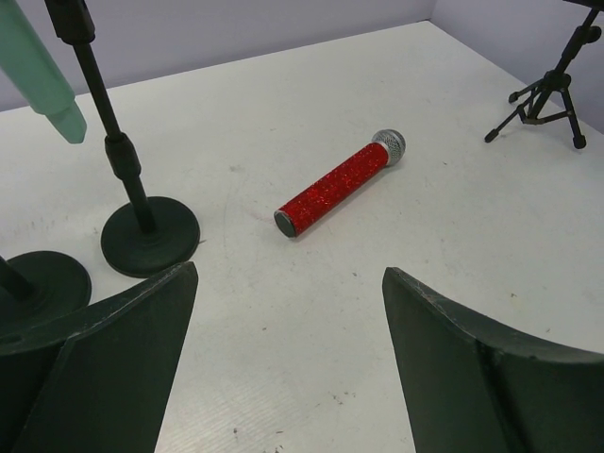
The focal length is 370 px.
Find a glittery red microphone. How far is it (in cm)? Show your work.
Position in the image: (340, 182)
Edge pixels: (331, 170), (350, 194)
Apparent size = sqrt((350 - 331)^2 + (194 - 170)^2) = 31 px
Physical size: about 3.9 cm
Depth = focal length * physical size / apparent size = 370 * 3.9 / 31 = 46.5 cm
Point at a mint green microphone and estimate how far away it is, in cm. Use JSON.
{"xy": [38, 71], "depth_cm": 25.3}
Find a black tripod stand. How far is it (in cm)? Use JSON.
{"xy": [547, 94], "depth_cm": 58.6}
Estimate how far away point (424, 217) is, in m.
0.50
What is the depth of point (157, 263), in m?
0.41
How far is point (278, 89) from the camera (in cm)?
64.3
